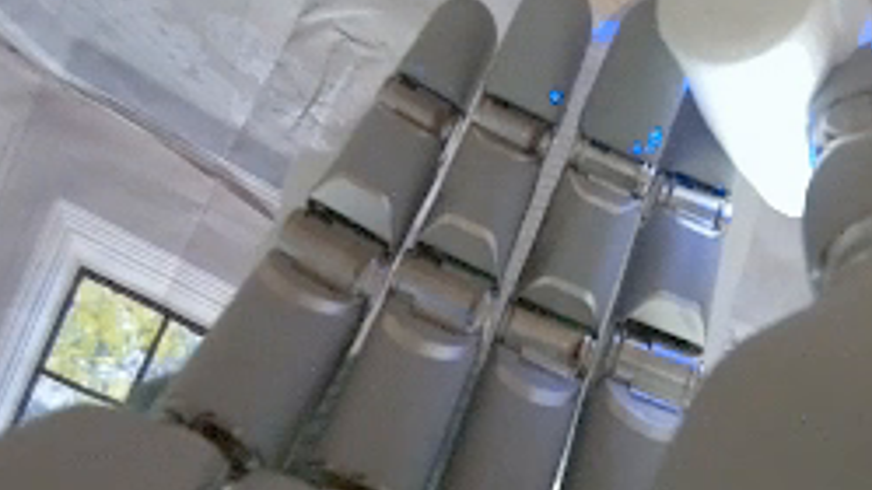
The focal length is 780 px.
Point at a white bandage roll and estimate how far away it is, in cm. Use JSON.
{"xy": [765, 8], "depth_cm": 10.4}
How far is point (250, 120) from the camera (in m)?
0.483
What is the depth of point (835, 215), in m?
0.089
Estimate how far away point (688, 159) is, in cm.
12.9
